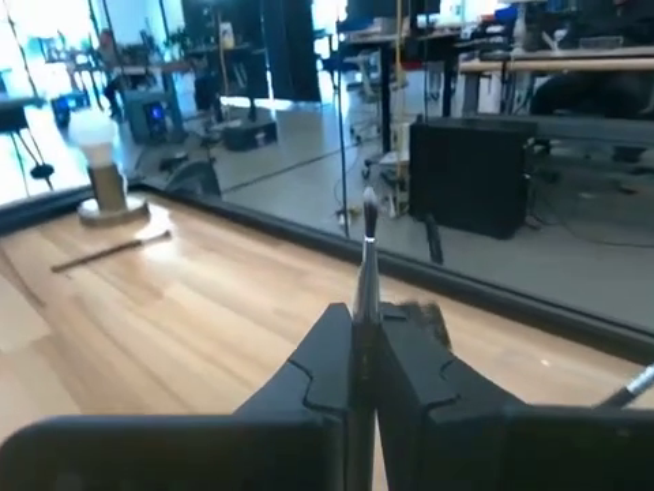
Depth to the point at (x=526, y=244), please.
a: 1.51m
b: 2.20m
b
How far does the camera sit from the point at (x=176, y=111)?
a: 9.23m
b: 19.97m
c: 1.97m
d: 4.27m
d
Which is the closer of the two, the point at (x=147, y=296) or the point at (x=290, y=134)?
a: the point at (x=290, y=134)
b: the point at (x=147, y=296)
b
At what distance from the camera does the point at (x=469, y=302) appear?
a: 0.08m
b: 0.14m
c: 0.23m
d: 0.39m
d
